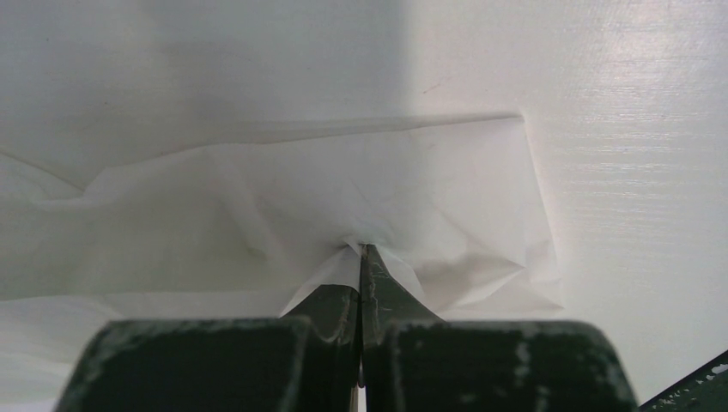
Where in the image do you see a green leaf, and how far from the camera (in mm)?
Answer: Can't see any green leaf.
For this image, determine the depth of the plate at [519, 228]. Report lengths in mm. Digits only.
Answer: Plate not found.
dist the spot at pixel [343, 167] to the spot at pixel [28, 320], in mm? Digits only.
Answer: 209
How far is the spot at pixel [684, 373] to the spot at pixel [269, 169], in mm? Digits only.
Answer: 231
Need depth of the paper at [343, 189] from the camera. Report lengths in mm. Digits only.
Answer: 127
